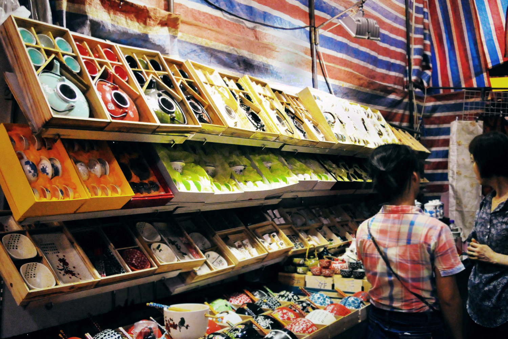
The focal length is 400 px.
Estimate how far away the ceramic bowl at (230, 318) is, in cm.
228.7
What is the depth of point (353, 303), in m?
2.652
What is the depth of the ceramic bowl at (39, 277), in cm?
164.4
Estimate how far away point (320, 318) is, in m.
2.312
